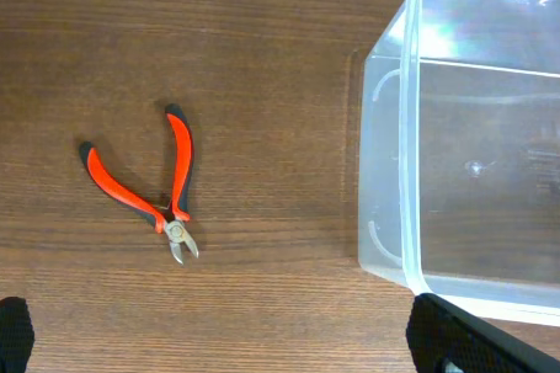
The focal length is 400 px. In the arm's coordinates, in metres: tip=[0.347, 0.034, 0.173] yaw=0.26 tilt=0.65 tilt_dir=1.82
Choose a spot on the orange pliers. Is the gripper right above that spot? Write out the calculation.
Orange pliers: pixel (168, 225)
Where the gripper would land: (218, 276)
Offset right in the picture ≈ -0.033 m
Offset up in the picture ≈ 0.034 m
Picture right, in the arm's axes = (cos(yaw), sin(yaw)) = (cos(0.26), sin(0.26)) = (0.966, 0.257)
Picture up, in the arm's axes = (-sin(yaw), cos(yaw)) = (-0.257, 0.966)
Move = offset right * picture right + offset up * picture up = -0.033 * (0.966, 0.257) + 0.034 * (-0.257, 0.966) = (-0.041, 0.024) m
New position = tip + move = (0.347, 0.034) + (-0.041, 0.024) = (0.306, 0.058) m
Distance to move = sqrt((-0.041)^2 + 0.024^2) = 0.048 m
Lined up (within 0.02 m)? 0.048 >= 0.02, so no
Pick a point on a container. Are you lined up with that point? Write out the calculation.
Container: pixel (488, 166)
Where the gripper would land: (218, 276)
Offset right in the picture ≈ 0.198 m
Offset up in the picture ≈ 0.080 m
Picture right, in the arm's axes = (cos(yaw), sin(yaw)) = (cos(0.26), sin(0.26)) = (0.966, 0.257)
Picture up, in the arm's axes = (-sin(yaw), cos(yaw)) = (-0.257, 0.966)
Move = offset right * picture right + offset up * picture up = 0.198 * (0.966, 0.257) + 0.080 * (-0.257, 0.966) = (0.171, 0.128) m
New position = tip + move = (0.347, 0.034) + (0.171, 0.128) = (0.518, 0.162) m
Distance to move = sqrt(0.171^2 + 0.128^2) = 0.214 m
Lined up (within 0.02 m)? 0.214 >= 0.02, so no
